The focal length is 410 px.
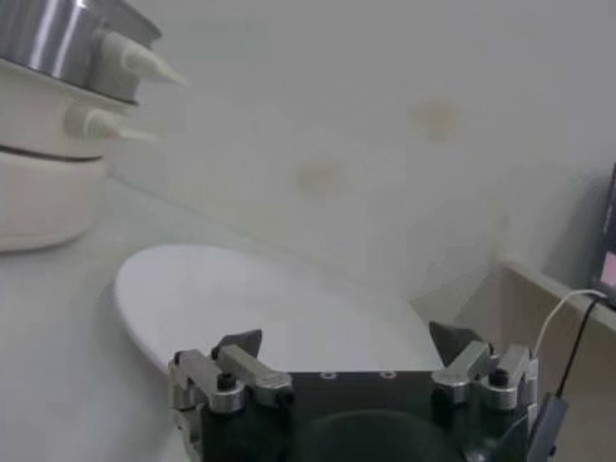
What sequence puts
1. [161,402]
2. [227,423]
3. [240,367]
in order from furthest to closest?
[161,402], [240,367], [227,423]

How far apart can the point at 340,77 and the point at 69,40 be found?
46.0 centimetres

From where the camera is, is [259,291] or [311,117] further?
[311,117]

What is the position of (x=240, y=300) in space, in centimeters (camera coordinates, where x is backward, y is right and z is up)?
(-44.4, -7.2, -7.4)

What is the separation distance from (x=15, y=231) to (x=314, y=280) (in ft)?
1.313

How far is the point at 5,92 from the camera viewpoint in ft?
0.944

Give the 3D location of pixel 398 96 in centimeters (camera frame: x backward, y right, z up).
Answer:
(-69.9, 15.4, 22.9)

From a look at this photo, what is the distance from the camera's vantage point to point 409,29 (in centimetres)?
67.9

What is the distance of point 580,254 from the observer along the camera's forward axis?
0.779m

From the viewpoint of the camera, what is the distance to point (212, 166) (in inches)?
27.71

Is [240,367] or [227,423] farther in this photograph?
[240,367]

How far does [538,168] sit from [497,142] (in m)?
0.098

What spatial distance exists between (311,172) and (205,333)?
16.46 inches

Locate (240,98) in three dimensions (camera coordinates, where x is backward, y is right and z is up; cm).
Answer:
(-68.6, -11.0, 21.6)

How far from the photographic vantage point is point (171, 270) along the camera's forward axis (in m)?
0.411

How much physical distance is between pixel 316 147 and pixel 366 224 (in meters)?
0.162

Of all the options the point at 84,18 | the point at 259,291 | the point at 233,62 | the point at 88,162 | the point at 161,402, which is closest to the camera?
the point at 161,402

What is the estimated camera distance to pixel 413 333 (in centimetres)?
60.8

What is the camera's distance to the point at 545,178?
745 millimetres

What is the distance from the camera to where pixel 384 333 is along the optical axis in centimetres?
51.5

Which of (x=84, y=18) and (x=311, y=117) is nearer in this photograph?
(x=84, y=18)

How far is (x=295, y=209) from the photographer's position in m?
0.727

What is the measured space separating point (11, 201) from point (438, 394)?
1.088 feet
